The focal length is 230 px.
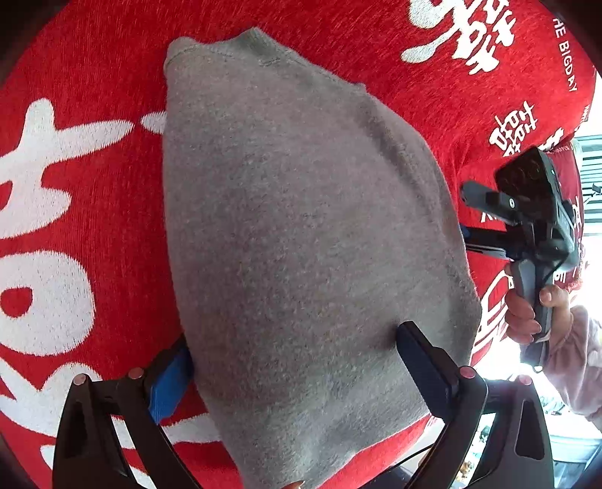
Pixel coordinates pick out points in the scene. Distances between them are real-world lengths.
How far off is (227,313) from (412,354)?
83 mm

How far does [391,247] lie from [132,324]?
0.146 meters

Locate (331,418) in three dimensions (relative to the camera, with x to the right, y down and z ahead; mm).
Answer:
(14, 81, 95)

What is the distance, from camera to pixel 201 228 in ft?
0.269

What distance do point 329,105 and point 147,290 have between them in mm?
149

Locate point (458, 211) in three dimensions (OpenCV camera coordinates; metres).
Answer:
(0.233, -0.067, 0.286)

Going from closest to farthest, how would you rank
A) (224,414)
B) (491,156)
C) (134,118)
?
(224,414), (134,118), (491,156)

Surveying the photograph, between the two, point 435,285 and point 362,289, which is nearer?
point 362,289

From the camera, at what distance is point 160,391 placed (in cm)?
6.0

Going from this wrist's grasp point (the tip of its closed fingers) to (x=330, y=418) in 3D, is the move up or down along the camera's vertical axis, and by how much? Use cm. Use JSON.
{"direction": "down", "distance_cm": 4.6}

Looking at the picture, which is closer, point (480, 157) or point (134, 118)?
point (134, 118)

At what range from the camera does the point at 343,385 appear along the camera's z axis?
3.81 inches

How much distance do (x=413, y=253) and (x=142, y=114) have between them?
19.3 cm

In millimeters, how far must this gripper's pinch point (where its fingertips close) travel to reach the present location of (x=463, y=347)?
130

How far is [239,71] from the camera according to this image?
9.6 cm

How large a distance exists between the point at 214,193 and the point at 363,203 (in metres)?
0.073

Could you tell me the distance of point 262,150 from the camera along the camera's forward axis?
0.301 ft

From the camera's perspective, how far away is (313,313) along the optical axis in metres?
0.092

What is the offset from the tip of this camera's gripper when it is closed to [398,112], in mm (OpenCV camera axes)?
(102, -187, 66)

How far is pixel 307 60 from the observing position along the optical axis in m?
0.122

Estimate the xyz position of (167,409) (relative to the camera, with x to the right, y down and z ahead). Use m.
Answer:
(-0.051, 0.058, 0.062)

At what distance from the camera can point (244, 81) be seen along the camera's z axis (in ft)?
0.316

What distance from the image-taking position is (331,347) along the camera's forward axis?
9.4 centimetres

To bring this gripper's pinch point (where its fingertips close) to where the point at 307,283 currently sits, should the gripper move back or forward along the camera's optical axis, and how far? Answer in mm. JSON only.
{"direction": "back", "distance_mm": 38}

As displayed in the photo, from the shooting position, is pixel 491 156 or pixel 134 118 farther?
pixel 491 156

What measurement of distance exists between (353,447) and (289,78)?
0.227 meters

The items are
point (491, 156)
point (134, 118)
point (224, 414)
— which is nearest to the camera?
point (224, 414)
